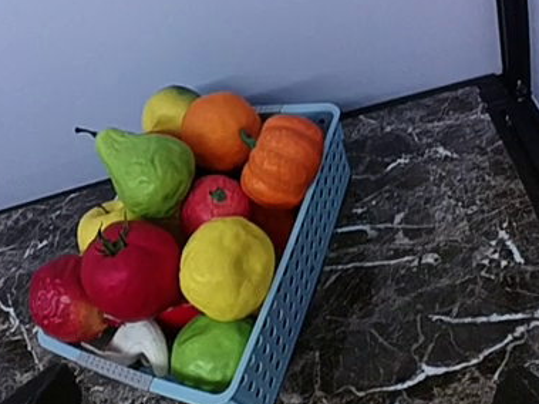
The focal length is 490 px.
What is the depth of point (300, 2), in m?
0.513
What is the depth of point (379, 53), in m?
0.553
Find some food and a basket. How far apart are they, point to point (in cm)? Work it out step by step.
Food: pixel (229, 255), depth ≈ 31.6 cm
Basket: pixel (251, 394), depth ≈ 30.8 cm
Difference in the image plane ≈ 10.0 cm
Depth difference = 31.6 − 30.8 = 0.8 cm
Distance = √(difference in the image plane² + depth difference²) = √(10.0² + 0.8²) = 10.0 cm
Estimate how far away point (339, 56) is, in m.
0.556
